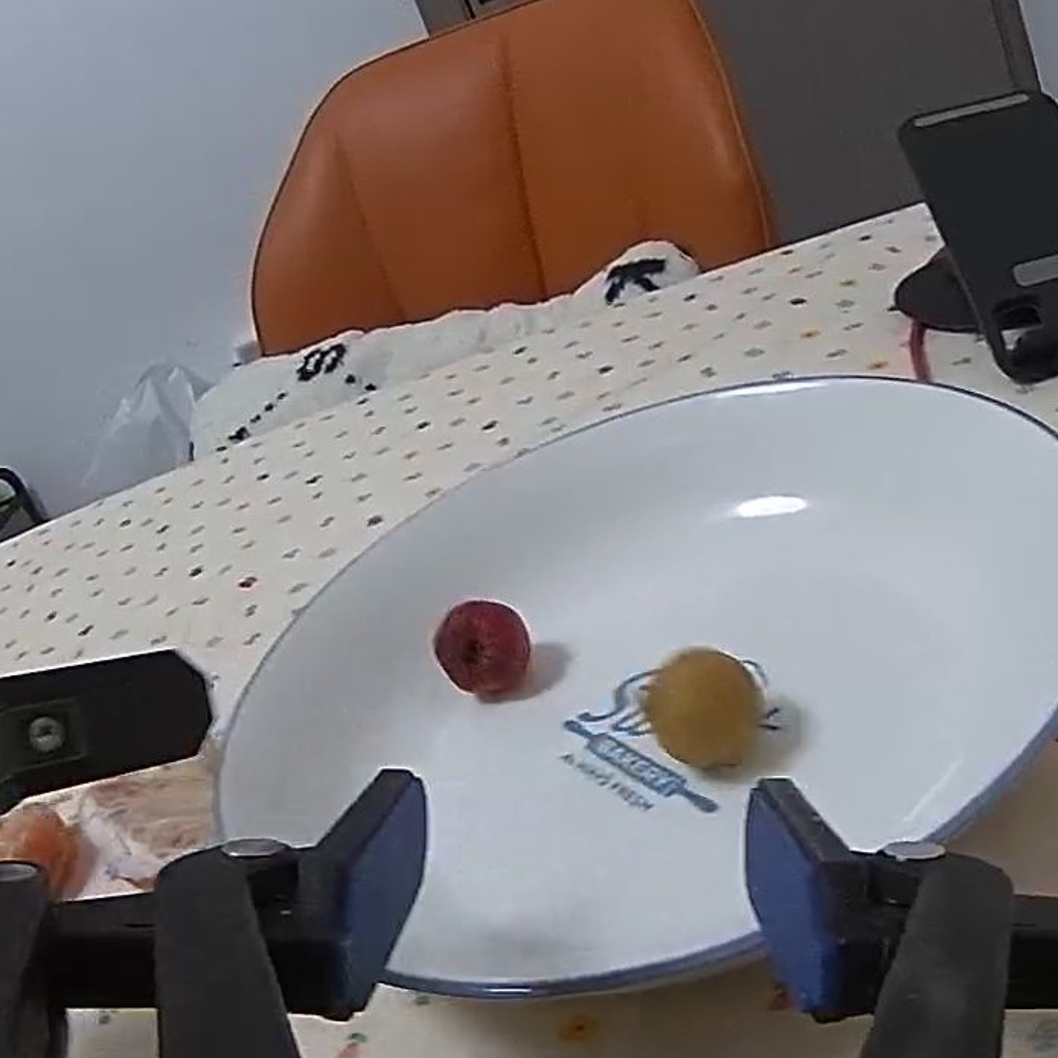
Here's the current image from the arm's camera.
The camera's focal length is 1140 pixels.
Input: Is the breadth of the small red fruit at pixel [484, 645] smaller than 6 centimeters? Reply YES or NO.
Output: YES
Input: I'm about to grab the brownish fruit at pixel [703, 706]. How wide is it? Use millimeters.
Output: 25
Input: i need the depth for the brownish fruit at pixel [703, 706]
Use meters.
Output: 0.234
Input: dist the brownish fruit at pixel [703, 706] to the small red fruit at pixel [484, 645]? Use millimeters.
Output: 73
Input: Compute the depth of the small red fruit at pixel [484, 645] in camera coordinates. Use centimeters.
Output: 28.7
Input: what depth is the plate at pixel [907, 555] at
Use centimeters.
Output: 27.3
